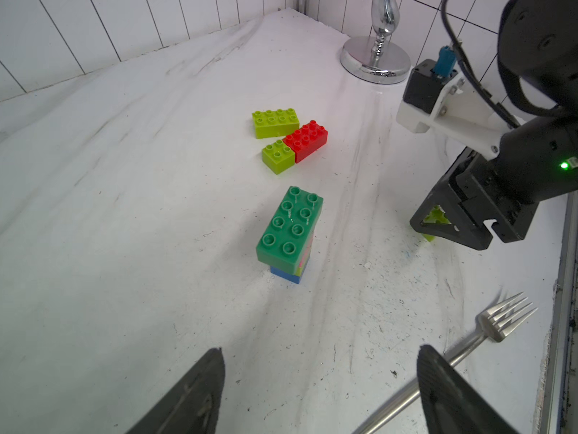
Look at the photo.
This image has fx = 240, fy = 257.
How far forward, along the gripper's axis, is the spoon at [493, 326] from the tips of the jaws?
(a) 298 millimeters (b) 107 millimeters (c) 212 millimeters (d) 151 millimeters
b

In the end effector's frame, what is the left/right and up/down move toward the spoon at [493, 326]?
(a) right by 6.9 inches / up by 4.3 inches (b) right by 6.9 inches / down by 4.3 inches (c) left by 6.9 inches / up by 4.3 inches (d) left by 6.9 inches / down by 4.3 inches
b

